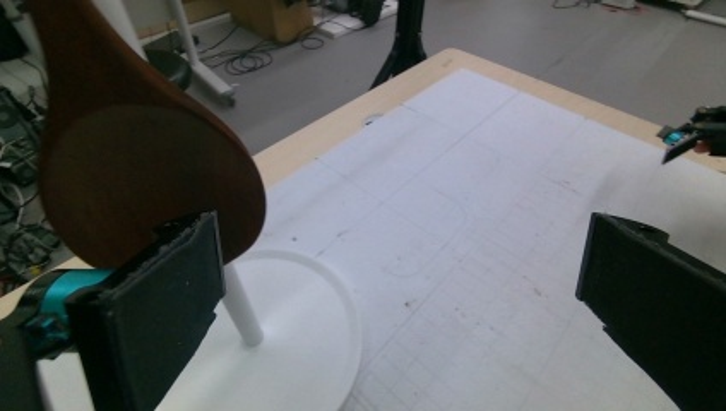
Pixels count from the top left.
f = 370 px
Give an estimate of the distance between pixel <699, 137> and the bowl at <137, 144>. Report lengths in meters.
about 0.527 m
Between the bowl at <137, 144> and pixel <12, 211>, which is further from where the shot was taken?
pixel <12, 211>
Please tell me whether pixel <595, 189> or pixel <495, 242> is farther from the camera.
pixel <595, 189>
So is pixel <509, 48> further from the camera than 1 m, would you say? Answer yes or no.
yes
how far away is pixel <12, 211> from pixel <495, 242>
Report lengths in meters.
about 1.520 m
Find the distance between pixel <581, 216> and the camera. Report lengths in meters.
about 0.487 m
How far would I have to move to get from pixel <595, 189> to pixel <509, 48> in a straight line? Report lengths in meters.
about 2.068 m
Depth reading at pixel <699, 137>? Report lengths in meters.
about 0.403 m
